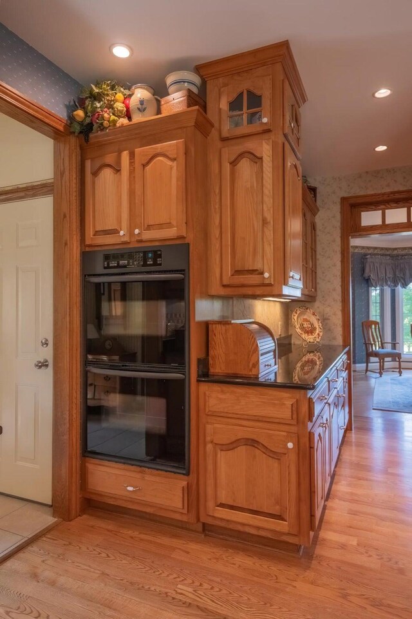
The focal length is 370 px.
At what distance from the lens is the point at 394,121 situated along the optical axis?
293cm

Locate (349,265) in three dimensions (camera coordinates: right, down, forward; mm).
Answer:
(1539, -475, 4008)

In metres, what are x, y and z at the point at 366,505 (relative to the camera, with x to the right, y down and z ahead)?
(1.05, 1.28, 2.45)

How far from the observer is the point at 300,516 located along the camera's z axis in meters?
1.86

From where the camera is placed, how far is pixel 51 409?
2.44 m

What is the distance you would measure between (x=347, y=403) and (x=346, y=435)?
0.33 metres

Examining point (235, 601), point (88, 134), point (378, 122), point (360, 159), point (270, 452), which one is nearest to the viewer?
point (235, 601)

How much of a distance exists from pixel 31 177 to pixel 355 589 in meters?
2.95

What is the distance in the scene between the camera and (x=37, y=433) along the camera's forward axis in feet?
8.14

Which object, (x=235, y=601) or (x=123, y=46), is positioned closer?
(x=235, y=601)

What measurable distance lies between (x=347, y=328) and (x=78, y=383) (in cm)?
281

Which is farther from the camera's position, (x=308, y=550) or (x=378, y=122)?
(x=378, y=122)

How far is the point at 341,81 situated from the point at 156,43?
47.0 inches

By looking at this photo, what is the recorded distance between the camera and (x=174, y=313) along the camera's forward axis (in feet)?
6.91

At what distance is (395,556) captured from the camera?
76.2 inches

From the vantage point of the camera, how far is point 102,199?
231 centimetres

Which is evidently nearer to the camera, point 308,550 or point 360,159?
point 308,550

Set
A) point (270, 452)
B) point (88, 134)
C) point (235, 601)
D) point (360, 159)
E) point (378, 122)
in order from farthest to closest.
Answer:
point (360, 159)
point (378, 122)
point (88, 134)
point (270, 452)
point (235, 601)

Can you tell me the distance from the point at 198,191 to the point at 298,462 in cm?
155

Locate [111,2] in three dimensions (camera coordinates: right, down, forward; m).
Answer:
(-0.45, -1.45, 1.76)

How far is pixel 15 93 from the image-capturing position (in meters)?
1.86

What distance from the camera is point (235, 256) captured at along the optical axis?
2191 mm

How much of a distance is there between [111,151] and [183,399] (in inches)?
60.9
